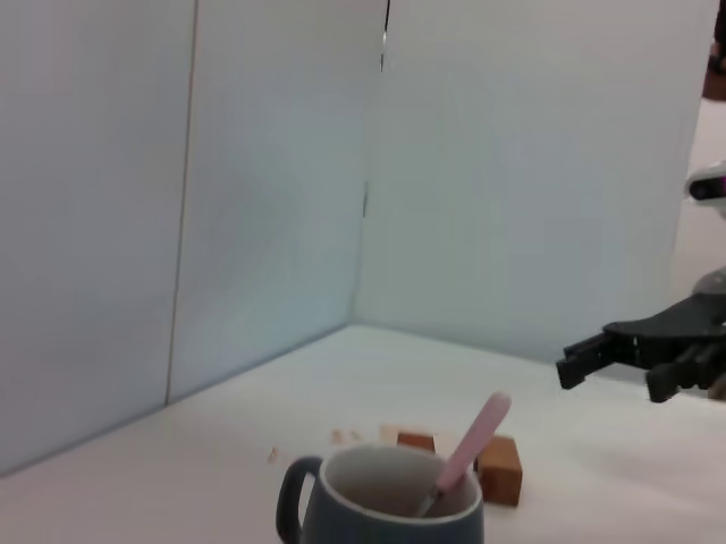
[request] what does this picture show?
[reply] it shows a dark mug holding a pink-handled utensil on a pale surface, with brown blocks behind it and black mechanical parts at the right.
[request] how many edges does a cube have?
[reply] twelve edges
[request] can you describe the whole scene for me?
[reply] a dark blue-grey mug with a pink-handled utensil in it sits at the front of a pale surface, with a couple of brown blocks just behind it. plain whitish panels surround the surface, and black gripper-like parts reach in from the right.
[request] What's the distance to the cup seen at [391, 503] from the camera position? A rough figure will do.
[reply] Approx. 35 cm
[request] From this vantage point, how far off is the point at [135, 458]? A rough figure will do.
[reply] Approx. 51 cm
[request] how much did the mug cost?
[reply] can't tell from the photo
